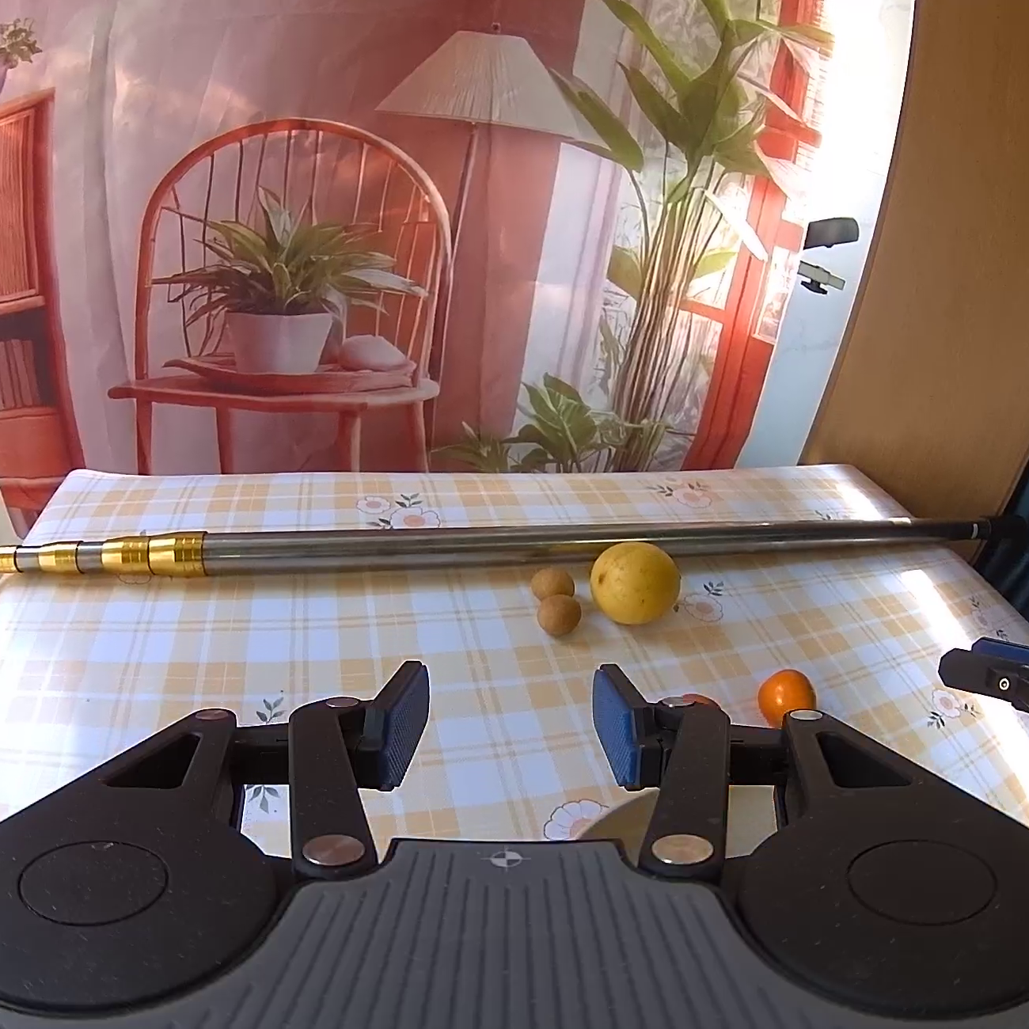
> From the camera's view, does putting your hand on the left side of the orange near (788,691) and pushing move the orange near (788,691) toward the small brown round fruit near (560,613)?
no
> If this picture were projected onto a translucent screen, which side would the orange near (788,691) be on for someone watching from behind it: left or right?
left
